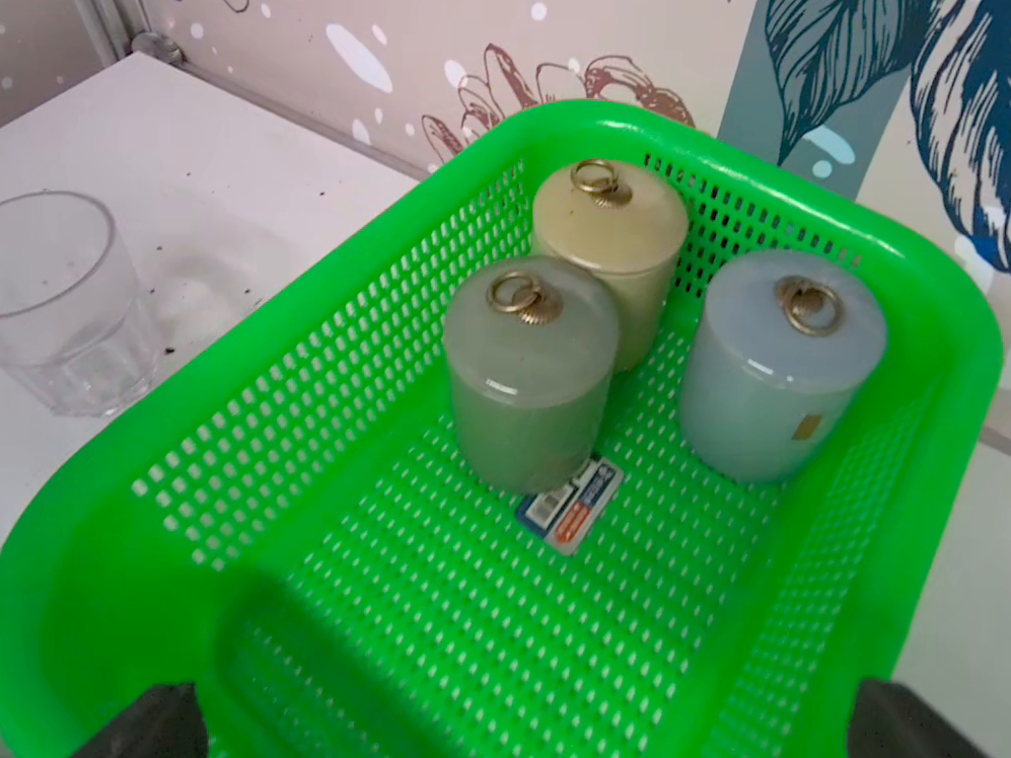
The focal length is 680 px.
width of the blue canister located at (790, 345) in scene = 0.072 meters.
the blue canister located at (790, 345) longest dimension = 0.109 meters.
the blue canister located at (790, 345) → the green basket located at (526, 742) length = 0.192 meters.
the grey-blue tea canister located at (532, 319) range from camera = 0.295 meters.
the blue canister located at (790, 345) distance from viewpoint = 0.297 meters.
